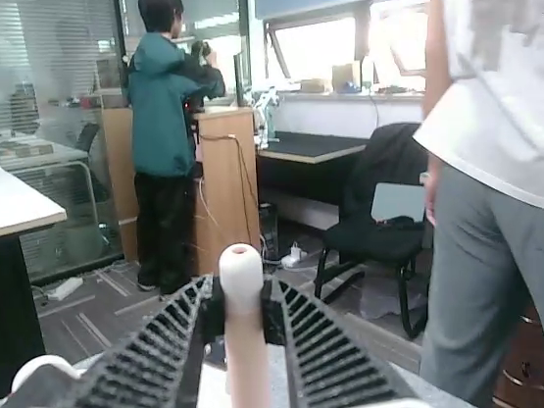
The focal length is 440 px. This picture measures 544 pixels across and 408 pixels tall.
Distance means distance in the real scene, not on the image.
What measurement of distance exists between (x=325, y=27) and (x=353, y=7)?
0.682 feet

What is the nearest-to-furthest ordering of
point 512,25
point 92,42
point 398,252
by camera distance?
1. point 512,25
2. point 398,252
3. point 92,42

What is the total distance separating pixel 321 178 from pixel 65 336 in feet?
4.583

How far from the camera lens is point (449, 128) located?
2.306 ft

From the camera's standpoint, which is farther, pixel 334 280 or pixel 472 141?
pixel 334 280

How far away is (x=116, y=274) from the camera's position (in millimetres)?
2274

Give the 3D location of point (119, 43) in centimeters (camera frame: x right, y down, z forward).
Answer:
(-82.0, -86.0, 239.5)

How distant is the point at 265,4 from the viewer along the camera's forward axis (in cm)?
272.6

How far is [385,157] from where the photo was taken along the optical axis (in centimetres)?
188.6

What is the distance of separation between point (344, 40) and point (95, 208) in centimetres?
161.1

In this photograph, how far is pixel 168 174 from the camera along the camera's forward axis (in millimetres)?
1840

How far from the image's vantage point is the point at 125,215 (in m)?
2.339

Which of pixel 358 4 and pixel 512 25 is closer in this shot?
pixel 512 25

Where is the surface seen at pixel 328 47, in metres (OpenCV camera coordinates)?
(0.316, -0.868, 2.481)

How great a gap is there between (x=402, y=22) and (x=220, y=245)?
135.1 cm

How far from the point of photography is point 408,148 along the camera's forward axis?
1.818 m

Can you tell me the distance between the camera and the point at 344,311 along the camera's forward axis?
1.872 metres

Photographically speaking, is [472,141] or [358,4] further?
[358,4]

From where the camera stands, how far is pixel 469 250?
29.91 inches

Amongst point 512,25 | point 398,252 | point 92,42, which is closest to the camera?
point 512,25

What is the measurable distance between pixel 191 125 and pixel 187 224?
0.444 meters

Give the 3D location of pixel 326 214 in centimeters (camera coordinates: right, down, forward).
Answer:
(30.6, 5.8, 247.1)

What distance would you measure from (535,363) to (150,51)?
1.647 meters
